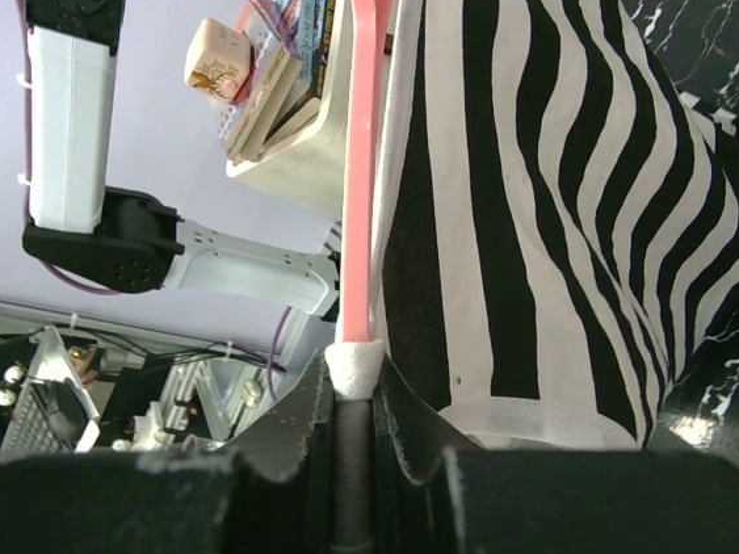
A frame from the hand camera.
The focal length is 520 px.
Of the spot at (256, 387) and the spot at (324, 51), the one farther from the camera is the spot at (256, 387).
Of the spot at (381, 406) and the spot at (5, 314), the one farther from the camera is the spot at (5, 314).
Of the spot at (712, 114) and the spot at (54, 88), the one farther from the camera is the spot at (712, 114).
